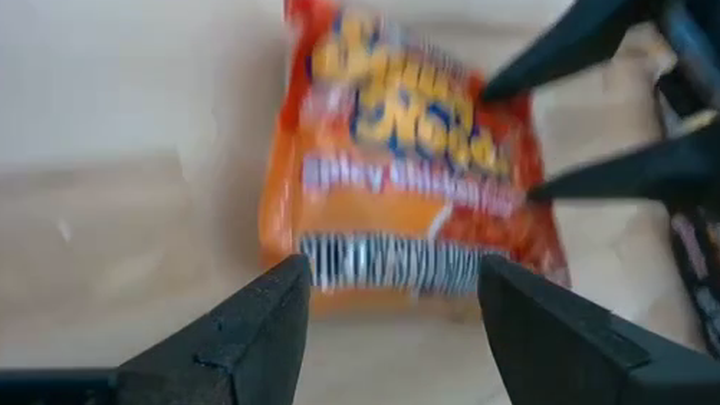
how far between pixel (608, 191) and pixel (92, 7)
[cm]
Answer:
17.8
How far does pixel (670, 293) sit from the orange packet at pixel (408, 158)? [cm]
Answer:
26.7
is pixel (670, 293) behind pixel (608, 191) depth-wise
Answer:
yes
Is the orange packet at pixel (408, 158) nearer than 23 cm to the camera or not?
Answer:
yes
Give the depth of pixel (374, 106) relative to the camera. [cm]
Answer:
14.2
